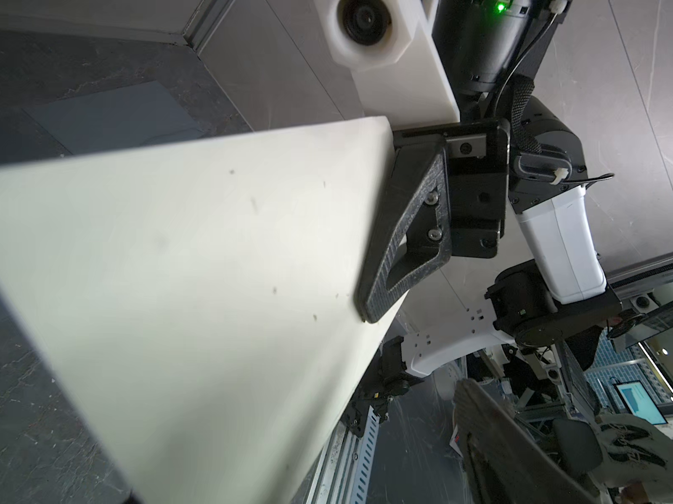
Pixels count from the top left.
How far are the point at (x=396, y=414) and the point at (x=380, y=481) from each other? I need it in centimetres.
14.4
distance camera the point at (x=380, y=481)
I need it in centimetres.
55.5
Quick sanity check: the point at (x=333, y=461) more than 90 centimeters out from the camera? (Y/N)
N
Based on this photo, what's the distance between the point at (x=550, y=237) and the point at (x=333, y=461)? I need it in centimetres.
47.1
